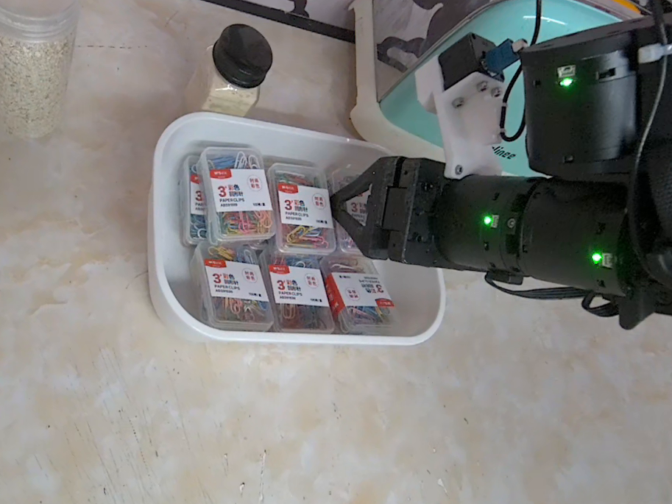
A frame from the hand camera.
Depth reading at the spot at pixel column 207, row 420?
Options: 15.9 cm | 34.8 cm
34.8 cm
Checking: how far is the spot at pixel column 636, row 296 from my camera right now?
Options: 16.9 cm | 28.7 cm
28.7 cm
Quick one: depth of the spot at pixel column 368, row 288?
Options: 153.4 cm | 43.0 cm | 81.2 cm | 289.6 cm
43.0 cm
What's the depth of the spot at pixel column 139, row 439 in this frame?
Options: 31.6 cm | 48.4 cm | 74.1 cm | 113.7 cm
31.6 cm
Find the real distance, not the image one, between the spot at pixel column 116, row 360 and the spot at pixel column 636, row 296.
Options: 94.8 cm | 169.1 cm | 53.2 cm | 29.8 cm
29.8 cm
